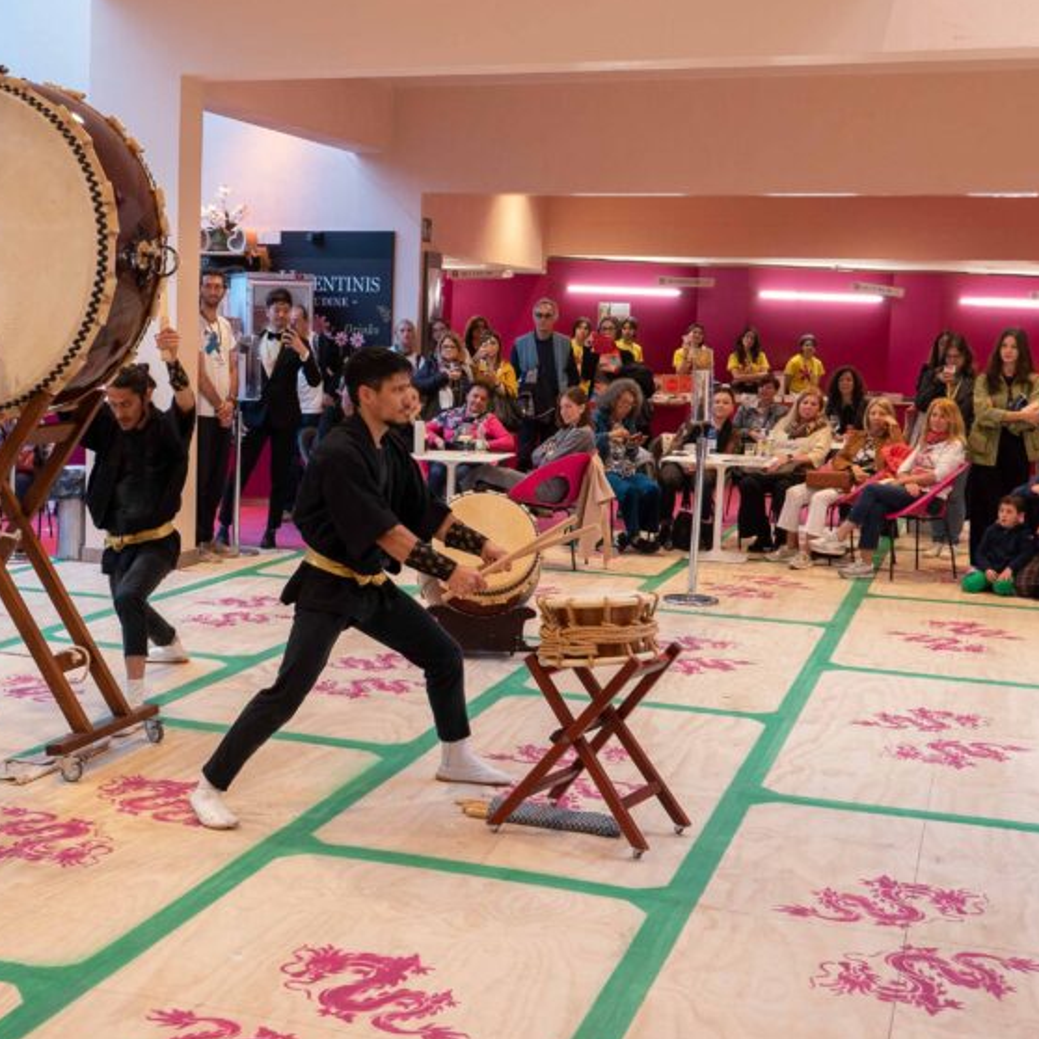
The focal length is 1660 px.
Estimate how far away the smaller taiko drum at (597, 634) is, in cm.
461.3
